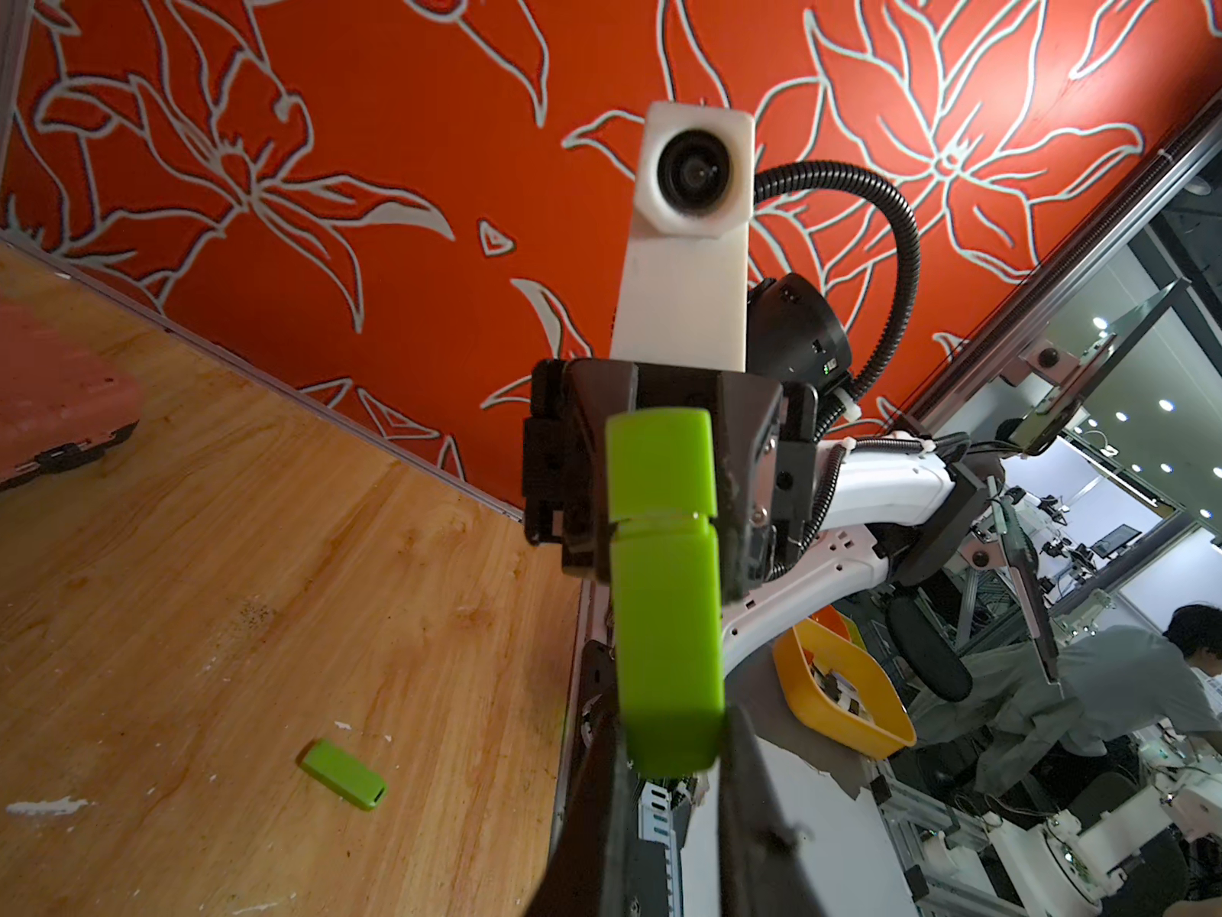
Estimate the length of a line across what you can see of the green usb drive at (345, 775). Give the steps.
Physical span ≈ 5.9 cm
Opposite edges: (309, 750), (381, 800)
Span in pixels = sqrt((381 - 309)^2 + (800 - 750)^2) = 88 px
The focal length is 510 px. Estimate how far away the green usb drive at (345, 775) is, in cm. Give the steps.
Depth = focal length * physical span / span in pixels = 510 * 5.9 / 88 = 34.2 cm
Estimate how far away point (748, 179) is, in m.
0.167
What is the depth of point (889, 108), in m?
0.559
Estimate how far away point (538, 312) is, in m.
0.631
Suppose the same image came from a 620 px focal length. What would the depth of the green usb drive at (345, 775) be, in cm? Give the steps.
Depth = focal length * physical span / span in pixels = 620 * 5.9 / 88 = 41.6 cm
